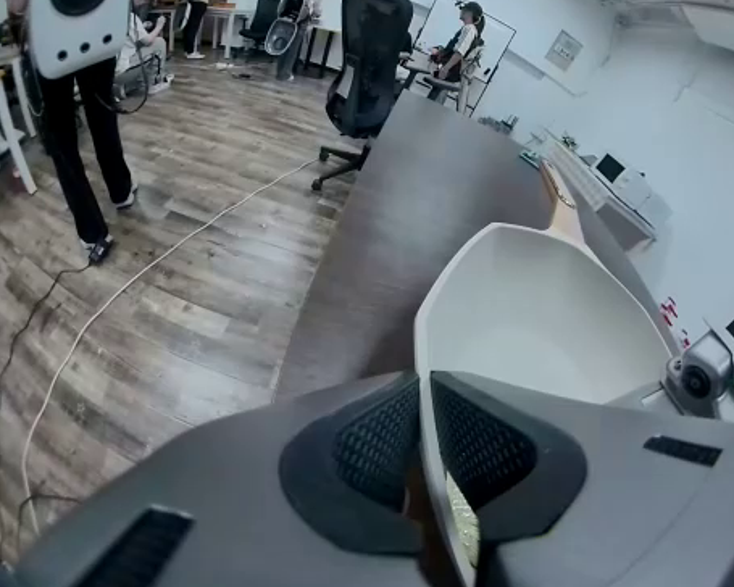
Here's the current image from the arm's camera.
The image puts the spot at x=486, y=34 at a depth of 7 feet.
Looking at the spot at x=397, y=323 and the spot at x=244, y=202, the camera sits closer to the spot at x=397, y=323.
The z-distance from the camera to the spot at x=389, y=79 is 3 feet.
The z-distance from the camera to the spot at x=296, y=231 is 4 feet.
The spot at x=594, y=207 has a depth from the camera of 4 feet.
